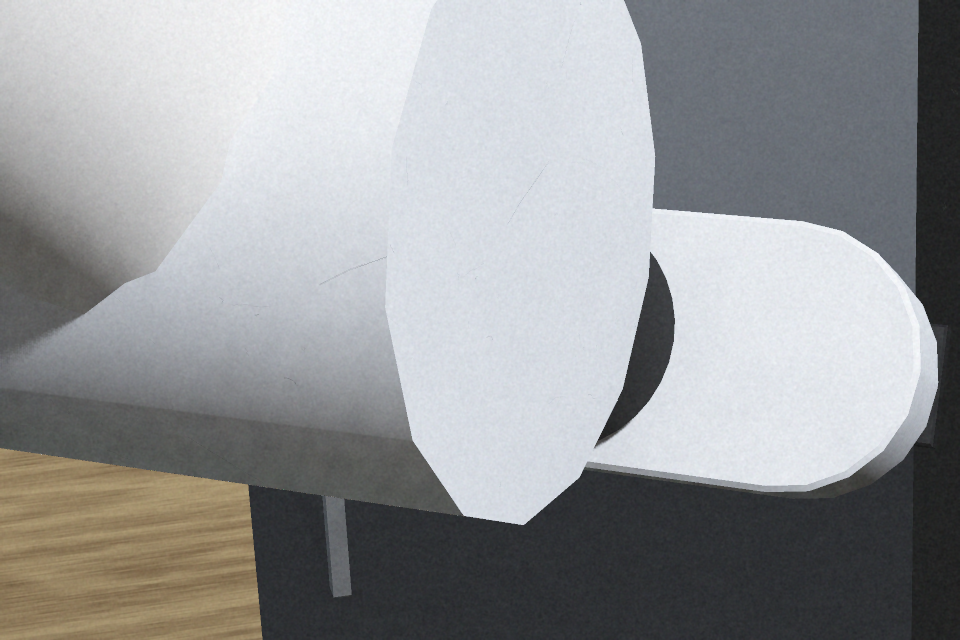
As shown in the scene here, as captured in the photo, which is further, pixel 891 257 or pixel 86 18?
pixel 891 257

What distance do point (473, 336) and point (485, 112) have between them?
0.081 feet

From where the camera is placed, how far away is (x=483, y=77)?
0.211m

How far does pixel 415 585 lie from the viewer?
3.302 m

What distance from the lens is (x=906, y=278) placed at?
4001 mm

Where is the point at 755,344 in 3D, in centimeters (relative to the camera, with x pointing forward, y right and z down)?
(34.4, 4.9, 0.4)

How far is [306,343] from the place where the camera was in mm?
204

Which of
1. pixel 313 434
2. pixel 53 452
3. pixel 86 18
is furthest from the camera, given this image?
pixel 53 452

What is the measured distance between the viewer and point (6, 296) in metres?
0.221

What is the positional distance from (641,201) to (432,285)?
57mm

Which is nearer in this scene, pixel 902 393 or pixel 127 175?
pixel 127 175

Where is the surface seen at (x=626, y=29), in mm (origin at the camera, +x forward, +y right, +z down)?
(245, 19, -37)

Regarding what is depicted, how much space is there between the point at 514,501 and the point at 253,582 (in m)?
0.602

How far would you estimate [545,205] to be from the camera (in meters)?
0.228

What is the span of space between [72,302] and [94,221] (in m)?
0.016

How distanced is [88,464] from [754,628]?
2.405m

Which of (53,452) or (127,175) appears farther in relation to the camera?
(53,452)

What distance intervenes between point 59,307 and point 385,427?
0.137 ft

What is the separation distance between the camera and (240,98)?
0.203 meters

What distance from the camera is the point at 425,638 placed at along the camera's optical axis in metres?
3.102

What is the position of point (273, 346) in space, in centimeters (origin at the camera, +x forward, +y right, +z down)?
(20.6, -2.2, 0.3)

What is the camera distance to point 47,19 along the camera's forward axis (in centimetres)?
18.4

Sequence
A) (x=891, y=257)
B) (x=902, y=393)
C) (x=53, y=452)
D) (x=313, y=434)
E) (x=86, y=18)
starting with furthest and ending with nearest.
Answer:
(x=891, y=257)
(x=902, y=393)
(x=53, y=452)
(x=313, y=434)
(x=86, y=18)
